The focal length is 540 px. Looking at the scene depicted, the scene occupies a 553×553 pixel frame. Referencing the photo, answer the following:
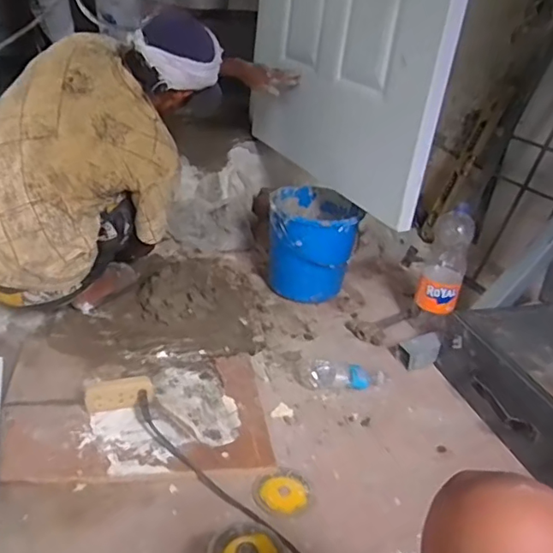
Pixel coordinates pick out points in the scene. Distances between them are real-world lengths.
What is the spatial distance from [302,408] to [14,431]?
534 millimetres

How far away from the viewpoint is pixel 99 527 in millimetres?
818

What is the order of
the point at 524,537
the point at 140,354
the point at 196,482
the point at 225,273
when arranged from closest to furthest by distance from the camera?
the point at 524,537 < the point at 196,482 < the point at 140,354 < the point at 225,273

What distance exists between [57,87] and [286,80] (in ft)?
2.083

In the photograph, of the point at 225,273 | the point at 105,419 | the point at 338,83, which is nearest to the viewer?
the point at 105,419

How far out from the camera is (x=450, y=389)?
48.86 inches

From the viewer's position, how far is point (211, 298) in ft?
4.491

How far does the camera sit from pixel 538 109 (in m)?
1.639

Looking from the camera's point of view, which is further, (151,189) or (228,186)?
(228,186)

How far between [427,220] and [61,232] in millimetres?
1333

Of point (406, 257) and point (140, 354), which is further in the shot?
point (406, 257)

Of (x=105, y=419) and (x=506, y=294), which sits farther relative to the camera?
(x=506, y=294)

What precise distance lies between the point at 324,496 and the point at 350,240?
0.650m

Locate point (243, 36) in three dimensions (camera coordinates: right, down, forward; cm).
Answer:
(-15.2, -110.7, 250.6)

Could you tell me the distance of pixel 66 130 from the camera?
1062 mm

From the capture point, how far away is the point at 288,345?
1286 mm

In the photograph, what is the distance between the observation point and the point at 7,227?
105.5 centimetres

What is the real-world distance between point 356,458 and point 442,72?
74.8cm

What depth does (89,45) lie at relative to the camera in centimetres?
116.1

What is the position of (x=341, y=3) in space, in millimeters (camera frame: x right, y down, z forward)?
(158, -657, 1310)

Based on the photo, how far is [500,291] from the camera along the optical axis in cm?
129.8

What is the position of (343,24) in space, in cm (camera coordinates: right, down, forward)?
(16.1, -60.6, 130.6)

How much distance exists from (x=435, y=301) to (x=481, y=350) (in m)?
0.242
